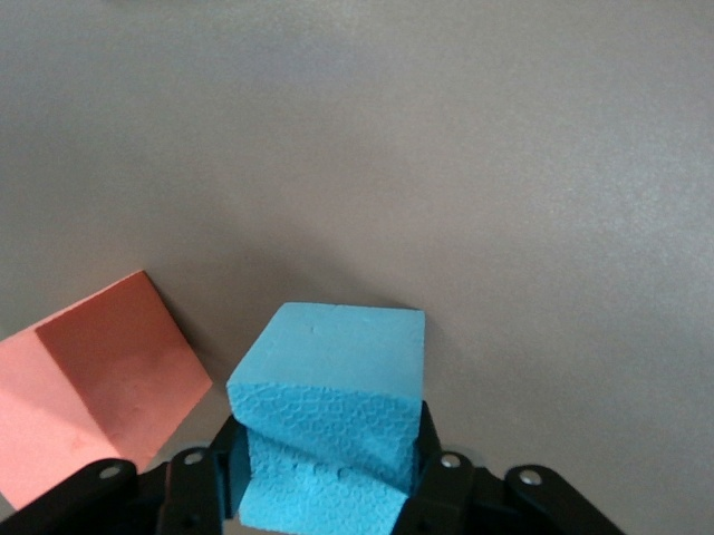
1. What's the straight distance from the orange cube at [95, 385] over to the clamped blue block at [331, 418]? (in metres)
0.085 metres
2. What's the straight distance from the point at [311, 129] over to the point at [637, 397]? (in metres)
0.168 metres
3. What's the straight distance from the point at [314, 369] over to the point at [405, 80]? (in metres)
0.103 metres
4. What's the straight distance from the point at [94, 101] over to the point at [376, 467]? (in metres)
0.172 metres
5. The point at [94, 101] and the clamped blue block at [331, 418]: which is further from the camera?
My answer is the point at [94, 101].
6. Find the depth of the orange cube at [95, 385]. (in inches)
5.8 inches, roughly.
